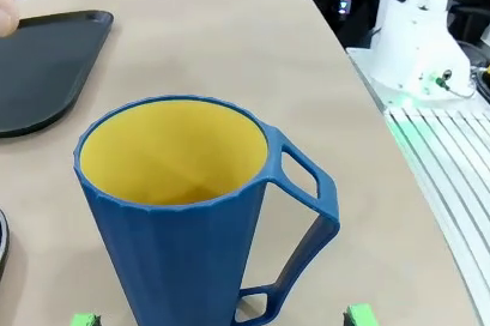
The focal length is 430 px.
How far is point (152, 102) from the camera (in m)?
0.19
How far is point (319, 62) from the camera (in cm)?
49.8
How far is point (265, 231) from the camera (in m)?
0.29
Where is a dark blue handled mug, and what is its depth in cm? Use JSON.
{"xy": [176, 169], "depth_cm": 21.5}
